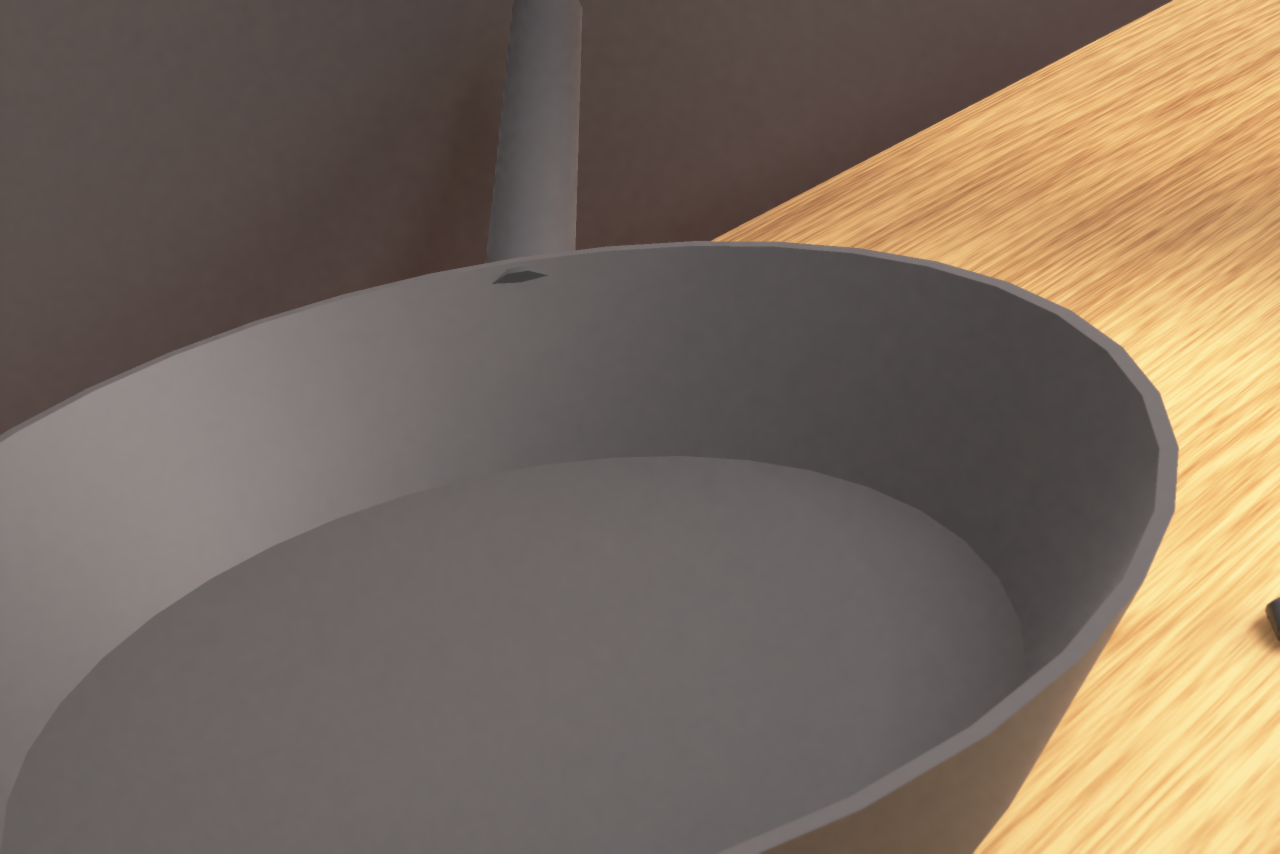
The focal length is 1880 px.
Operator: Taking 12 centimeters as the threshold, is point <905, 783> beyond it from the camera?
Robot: yes
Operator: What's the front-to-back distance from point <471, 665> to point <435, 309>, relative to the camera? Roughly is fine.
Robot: ~8 centimeters
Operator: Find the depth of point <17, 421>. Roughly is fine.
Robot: ~51 centimeters
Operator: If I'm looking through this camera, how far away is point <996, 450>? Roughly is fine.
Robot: ~36 centimeters
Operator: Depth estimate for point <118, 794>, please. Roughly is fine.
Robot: ~34 centimeters
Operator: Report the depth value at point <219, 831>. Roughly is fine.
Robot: ~32 centimeters
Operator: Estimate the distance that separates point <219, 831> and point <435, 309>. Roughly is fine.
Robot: ~15 centimeters
